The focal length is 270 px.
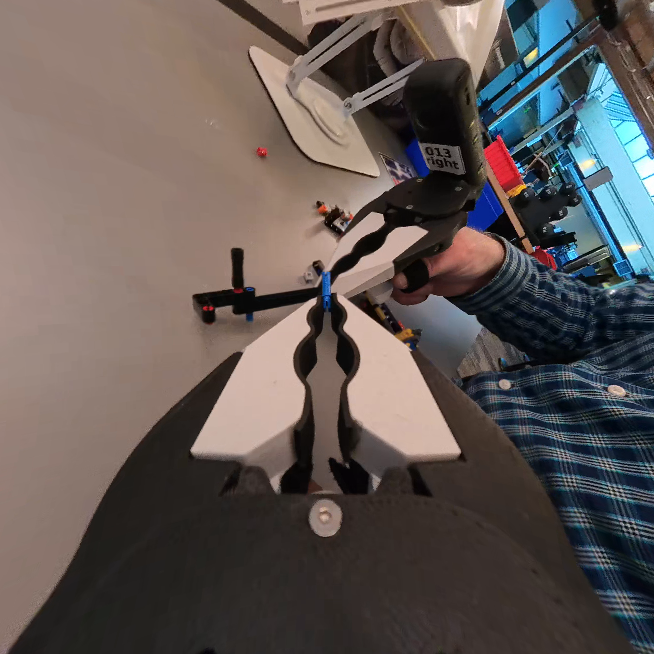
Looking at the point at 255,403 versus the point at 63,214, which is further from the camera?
the point at 63,214

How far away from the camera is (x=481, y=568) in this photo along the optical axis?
1.70 inches

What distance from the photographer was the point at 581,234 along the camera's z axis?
455.0cm

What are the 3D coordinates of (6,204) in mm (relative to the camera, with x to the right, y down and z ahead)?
(-158, -61, 135)

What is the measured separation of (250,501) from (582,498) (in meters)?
0.253

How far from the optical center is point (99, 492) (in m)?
0.121

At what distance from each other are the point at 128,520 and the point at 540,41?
293.07 inches

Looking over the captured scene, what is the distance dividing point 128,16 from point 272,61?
197 millimetres

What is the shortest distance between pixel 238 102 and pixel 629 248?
6663mm

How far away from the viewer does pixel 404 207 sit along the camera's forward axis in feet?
0.776

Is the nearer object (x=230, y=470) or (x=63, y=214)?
(x=230, y=470)

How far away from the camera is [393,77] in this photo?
41.7 centimetres

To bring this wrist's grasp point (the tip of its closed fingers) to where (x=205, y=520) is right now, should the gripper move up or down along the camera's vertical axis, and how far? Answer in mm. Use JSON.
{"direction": "down", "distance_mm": 50}

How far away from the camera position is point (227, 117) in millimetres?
273

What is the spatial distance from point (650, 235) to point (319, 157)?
6608mm

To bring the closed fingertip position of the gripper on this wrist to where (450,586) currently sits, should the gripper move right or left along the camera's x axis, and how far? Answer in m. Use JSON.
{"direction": "right", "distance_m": 0.019}

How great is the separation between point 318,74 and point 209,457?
633 mm

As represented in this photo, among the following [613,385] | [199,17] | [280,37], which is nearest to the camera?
[613,385]

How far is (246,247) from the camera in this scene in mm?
230

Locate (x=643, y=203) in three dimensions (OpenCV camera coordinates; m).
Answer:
(5.040, -1.973, 4.372)

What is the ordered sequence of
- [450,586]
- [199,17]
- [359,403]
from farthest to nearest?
[199,17] > [359,403] > [450,586]

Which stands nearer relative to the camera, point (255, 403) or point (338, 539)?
point (338, 539)

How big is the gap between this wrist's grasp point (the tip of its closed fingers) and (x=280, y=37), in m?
0.523

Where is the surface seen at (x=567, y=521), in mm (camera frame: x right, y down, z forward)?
(163, 132, 186)

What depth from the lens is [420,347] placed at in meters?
0.375

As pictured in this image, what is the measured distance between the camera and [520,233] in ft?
5.242

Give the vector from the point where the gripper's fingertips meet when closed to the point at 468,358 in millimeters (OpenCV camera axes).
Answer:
(1227, 289, 2234)
